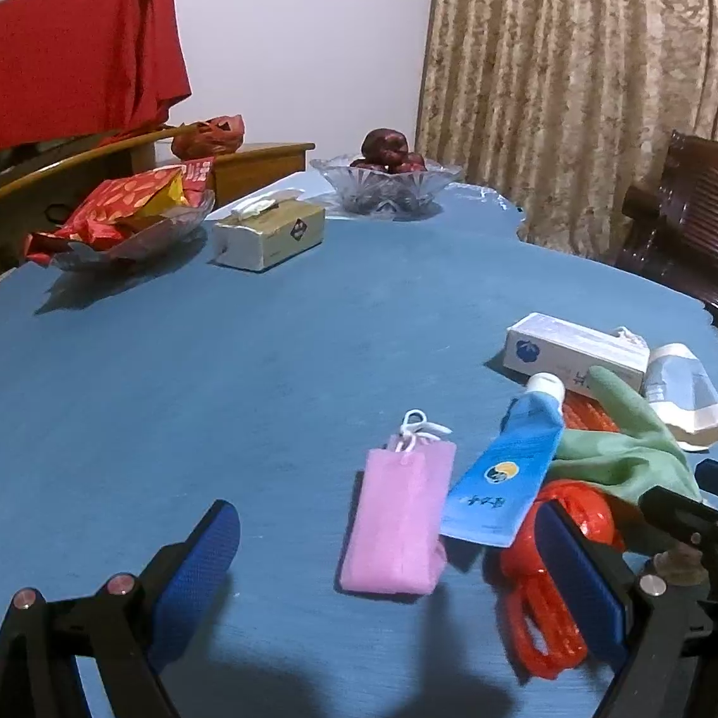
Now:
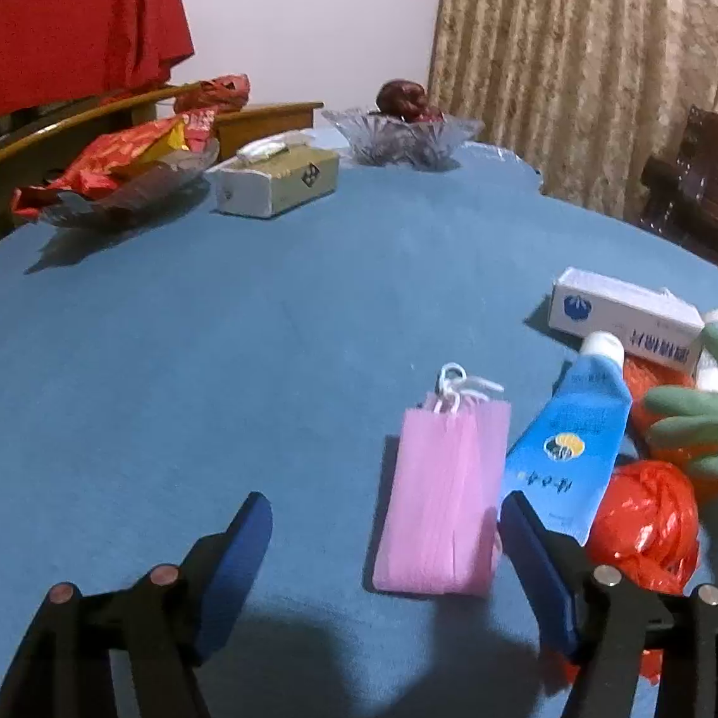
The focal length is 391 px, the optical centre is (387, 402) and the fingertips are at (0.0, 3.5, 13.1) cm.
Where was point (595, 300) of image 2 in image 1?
[543, 344]
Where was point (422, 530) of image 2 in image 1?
[378, 543]
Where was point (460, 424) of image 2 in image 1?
[412, 461]
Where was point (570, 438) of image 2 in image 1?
[507, 464]
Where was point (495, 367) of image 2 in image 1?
[452, 405]
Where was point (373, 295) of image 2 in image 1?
[349, 346]
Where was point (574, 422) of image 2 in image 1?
[512, 452]
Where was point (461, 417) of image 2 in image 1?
[413, 455]
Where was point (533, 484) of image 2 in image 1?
[474, 504]
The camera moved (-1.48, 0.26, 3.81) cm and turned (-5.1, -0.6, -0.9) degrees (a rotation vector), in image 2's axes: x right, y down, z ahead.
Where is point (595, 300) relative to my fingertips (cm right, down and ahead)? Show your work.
Same point in image 1: (543, 344)
Lens distortion: too large to triangulate
Depth by eye ≈ 20.4 cm
Right of the camera ≈ 12.4 cm
Down from the camera ≈ -6.1 cm
Offset = (right, down, depth) - fingertips = (12.4, -6.1, 20.4) - (0.0, 3.5, 13.1) = (12.4, -9.6, 7.3) cm
Between the fingers? no
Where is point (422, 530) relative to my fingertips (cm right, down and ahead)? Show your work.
Same point in image 1: (378, 543)
Lens distortion: small
Without the rotation = (378, 543) rotated by (5.1, 0.6, 0.9) degrees = (380, 505)
Shift in x = 380 - 422 = -42 px
Pixels from centre = 380 - 387 = -7 px
Depth = (focal length * move right - pixels from centre * move ahead) / shift = (391 * (-1.48) - (-7) * 3.81) / (-42) = (-578.68 - (-26.67)) / (-42) = -552.01 / (-42) = 13.1 cm
Right of the camera ≈ 1.2 cm
Down from the camera ≈ 4.5 cm
Offset = (right, down, depth) - fingertips = (1.2, 4.5, 13.1) - (0.0, 3.5, 13.1) = (1.2, 1.0, 0.0) cm
Between the fingers? yes
